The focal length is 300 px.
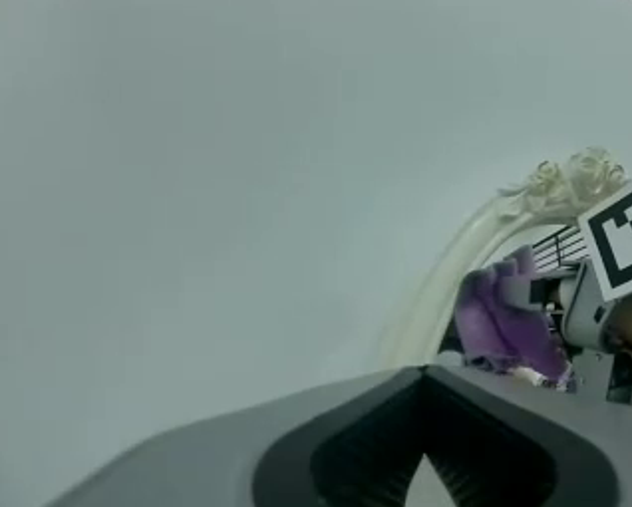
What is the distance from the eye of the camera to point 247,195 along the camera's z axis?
0.322 meters

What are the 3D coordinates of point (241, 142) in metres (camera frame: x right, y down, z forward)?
(-0.089, -0.124, 0.341)

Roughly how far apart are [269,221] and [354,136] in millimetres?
135

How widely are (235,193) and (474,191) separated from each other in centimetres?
25.8

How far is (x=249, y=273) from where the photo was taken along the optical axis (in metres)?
0.301

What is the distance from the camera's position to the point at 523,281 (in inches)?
8.22

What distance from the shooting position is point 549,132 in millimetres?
301

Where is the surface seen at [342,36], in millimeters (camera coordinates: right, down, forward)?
(21, -313, 378)

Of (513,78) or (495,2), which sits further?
(495,2)

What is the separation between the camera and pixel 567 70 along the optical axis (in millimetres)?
334

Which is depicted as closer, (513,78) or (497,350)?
(497,350)

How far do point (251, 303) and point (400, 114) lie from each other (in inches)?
10.60

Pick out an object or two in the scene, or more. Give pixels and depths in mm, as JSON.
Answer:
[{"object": "cloth", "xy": [505, 323], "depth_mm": 239}]

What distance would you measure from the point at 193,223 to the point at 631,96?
74.6cm

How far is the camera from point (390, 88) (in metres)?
0.342

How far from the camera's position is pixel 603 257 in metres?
0.124

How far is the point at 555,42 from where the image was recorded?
0.357 m

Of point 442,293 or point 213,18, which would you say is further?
point 213,18
